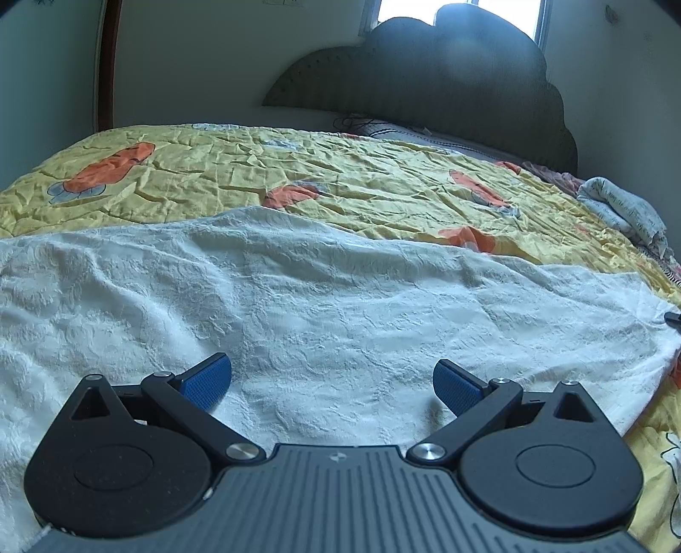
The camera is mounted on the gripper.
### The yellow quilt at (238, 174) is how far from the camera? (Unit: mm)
350 mm

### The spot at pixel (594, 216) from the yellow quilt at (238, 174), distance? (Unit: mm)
890 mm

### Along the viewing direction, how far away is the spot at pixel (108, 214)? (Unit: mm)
235 mm

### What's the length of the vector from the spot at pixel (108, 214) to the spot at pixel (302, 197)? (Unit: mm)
200 mm

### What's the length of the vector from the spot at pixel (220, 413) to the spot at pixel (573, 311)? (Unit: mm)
309 mm

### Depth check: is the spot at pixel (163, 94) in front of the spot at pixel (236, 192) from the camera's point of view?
No

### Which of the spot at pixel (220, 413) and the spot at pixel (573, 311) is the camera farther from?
The spot at pixel (573, 311)

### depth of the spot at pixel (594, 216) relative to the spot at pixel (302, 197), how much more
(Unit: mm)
327 mm

